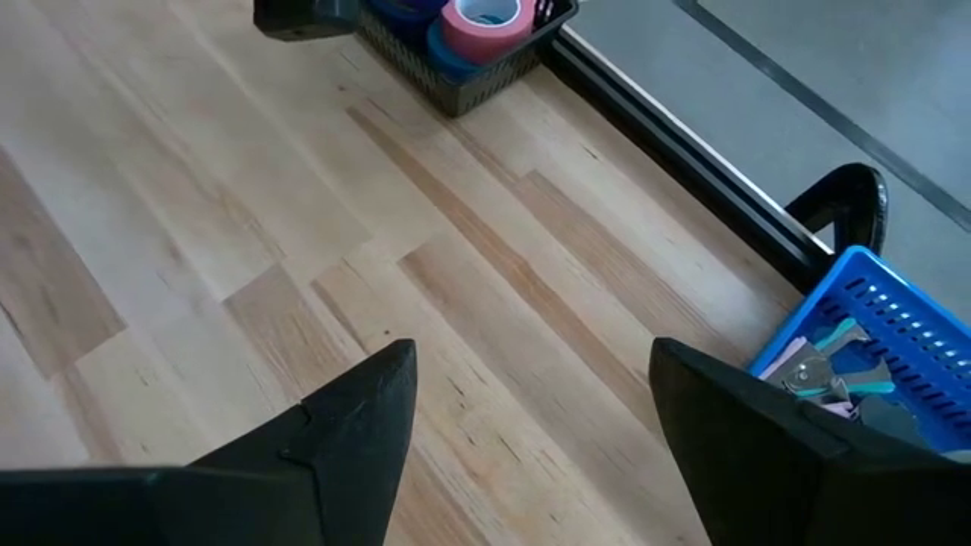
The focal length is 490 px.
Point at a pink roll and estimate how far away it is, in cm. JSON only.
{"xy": [487, 25], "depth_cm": 30.9}
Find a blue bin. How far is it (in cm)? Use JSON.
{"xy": [921, 338], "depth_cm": 26.6}
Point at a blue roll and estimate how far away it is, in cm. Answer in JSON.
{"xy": [457, 69], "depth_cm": 32.5}
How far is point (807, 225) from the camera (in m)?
0.340
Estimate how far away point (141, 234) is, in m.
0.288
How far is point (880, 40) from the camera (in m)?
1.718
